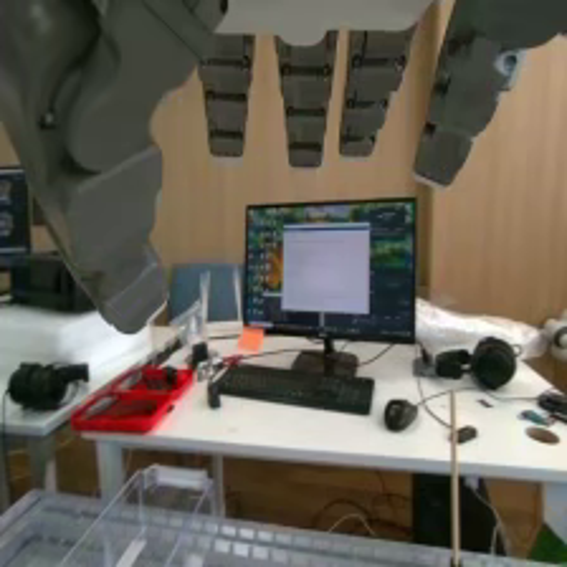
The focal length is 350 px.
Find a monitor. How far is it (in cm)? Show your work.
Position in the image: (322, 269)
Edge pixels: (246, 275), (413, 275)
Apparent size = 413 - 246 = 167 px
Real size ≈ 52.4 cm
Depth = focal length * real size / apparent size = 350 * 52.4 / 167 = 109.8 cm
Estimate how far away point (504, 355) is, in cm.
92.3
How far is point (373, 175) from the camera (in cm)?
265.1
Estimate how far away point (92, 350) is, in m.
1.131
